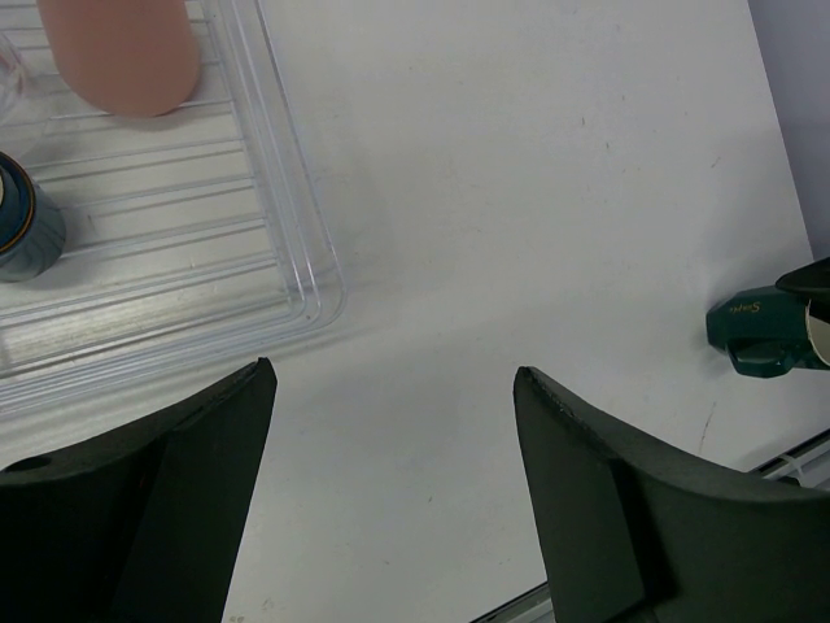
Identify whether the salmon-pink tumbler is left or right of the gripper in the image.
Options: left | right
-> left
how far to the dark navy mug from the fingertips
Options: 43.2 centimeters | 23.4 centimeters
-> 23.4 centimeters
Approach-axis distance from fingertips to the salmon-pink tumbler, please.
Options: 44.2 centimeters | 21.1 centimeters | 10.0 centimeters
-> 21.1 centimeters
